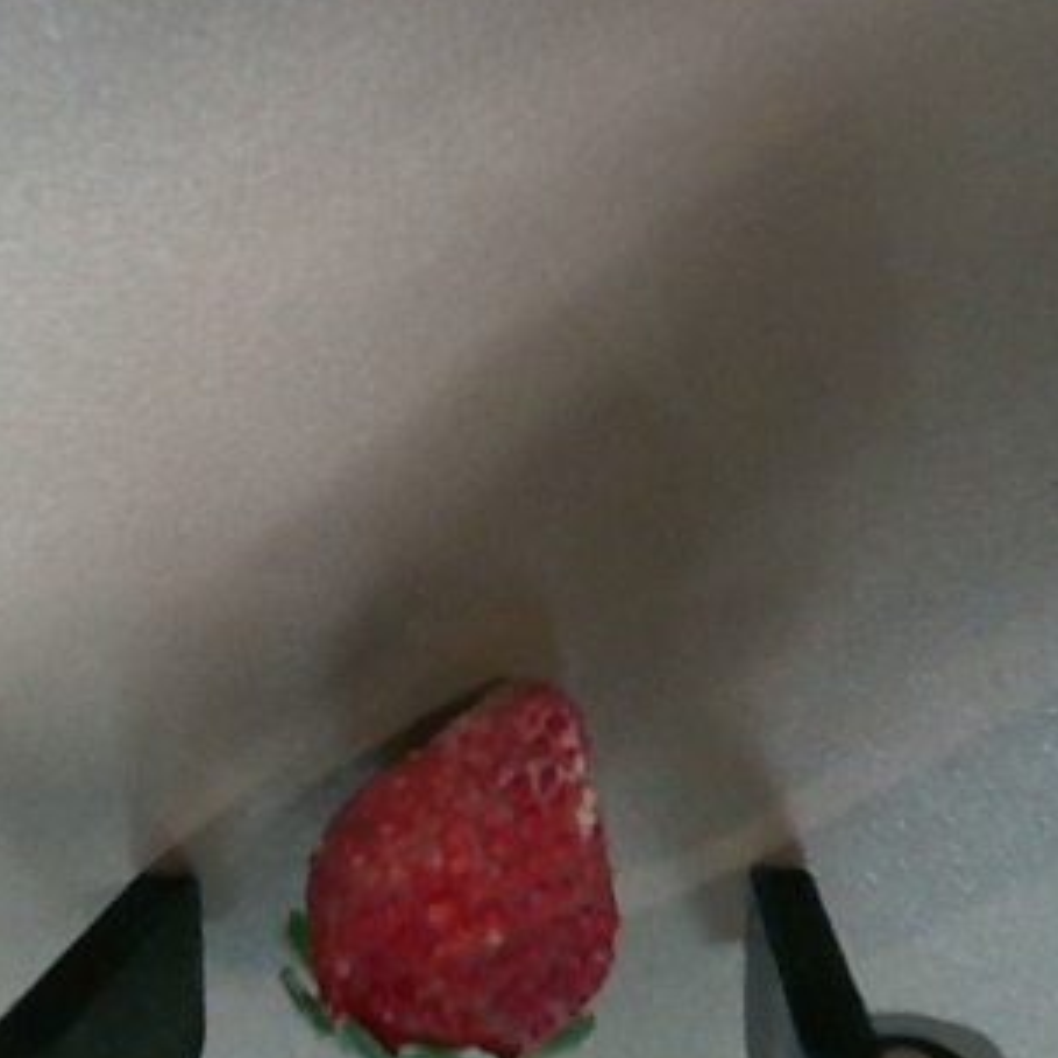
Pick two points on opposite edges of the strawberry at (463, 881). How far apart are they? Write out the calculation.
Real size ~ 2.9 cm
Endpoints: (309, 881), (612, 881)
Size in pixels = 612 - 309 = 303 px
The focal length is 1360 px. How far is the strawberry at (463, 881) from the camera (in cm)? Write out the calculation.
Depth = focal length * real size / size in pixels = 1360 * 2.9 / 303 = 13.0 cm
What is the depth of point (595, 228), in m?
0.12
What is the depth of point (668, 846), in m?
0.15
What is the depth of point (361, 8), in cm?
10.6
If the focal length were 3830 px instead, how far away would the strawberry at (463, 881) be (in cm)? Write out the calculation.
Depth = focal length * real size / size in pixels = 3830 * 2.9 / 303 = 36.7 cm
